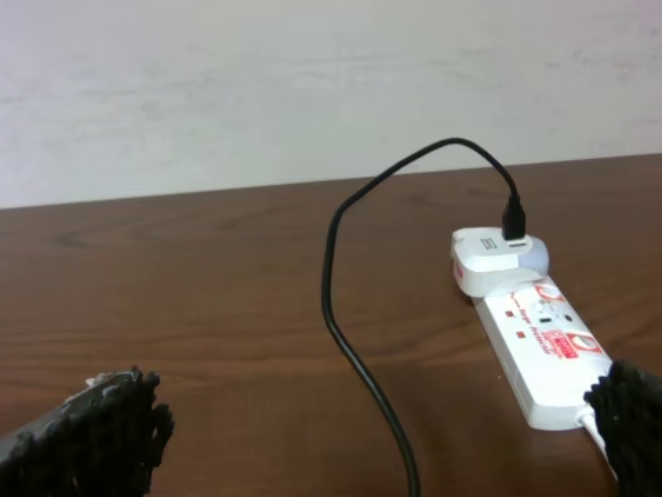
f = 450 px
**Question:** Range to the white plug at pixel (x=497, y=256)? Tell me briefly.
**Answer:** The range from the camera to the white plug at pixel (x=497, y=256) is 33.1 cm.

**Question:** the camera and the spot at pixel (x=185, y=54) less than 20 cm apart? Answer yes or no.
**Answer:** no

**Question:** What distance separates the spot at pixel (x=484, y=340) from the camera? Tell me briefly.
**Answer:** The z-distance from the camera to the spot at pixel (x=484, y=340) is 33.6 cm.

